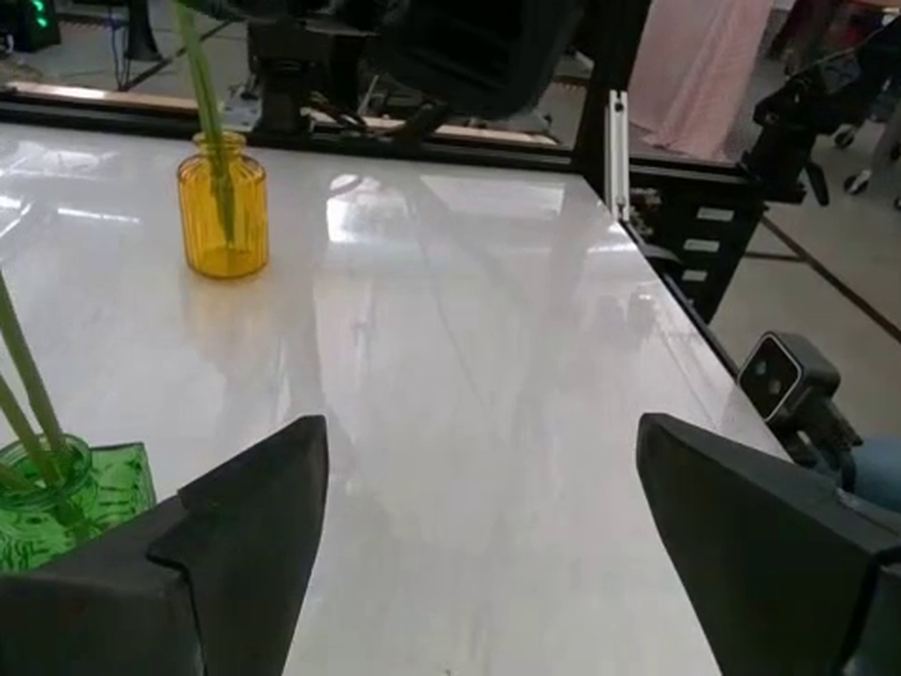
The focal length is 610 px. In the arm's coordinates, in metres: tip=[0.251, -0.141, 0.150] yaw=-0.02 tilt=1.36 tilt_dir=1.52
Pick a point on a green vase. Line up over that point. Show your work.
Green vase: pixel (38, 500)
Where the gripper would land: below the picture
Gap right in the picture ~ -0.116 m
Gap up in the picture ~ 0.047 m
Picture right, in the arm's axes = (cos(yaw), sin(yaw)) = (cos(-0.02), sin(-0.02)) = (1.000, -0.020)
Picture up, in the arm's axes = (-sin(yaw), cos(yaw)) = (0.020, 1.000)
Move = gap right * picture right + gap up * picture up = -0.116 * (1.000, -0.020) + 0.047 * (0.020, 1.000) = (-0.115, 0.049) m
New position = tip + move = (0.251, -0.141) + (-0.115, 0.049) = (0.136, -0.092) m
Distance to move = sqrt((-0.115)**2 + 0.049**2) = 0.125 m
Lined up already (within 0.02 m)? 0.125 >= 0.02, so no
